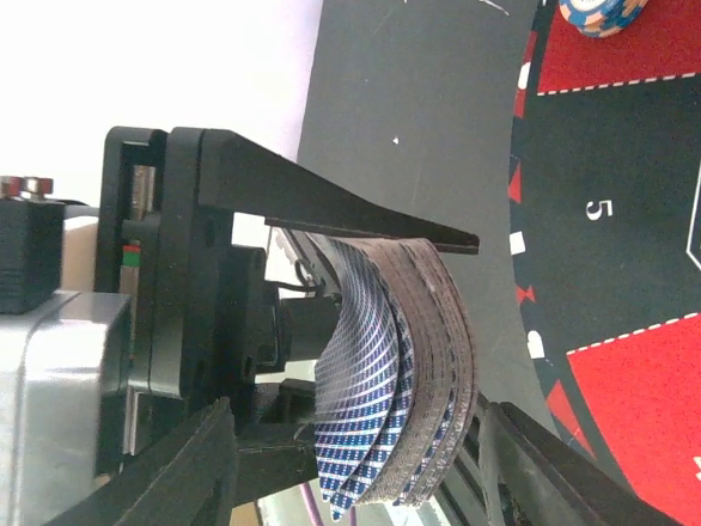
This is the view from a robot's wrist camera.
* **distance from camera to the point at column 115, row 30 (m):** 0.54
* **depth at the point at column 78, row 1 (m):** 0.51
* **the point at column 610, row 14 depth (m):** 0.20
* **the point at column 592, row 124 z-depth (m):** 0.23
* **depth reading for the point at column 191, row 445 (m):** 0.07
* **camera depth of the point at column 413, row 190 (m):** 0.37
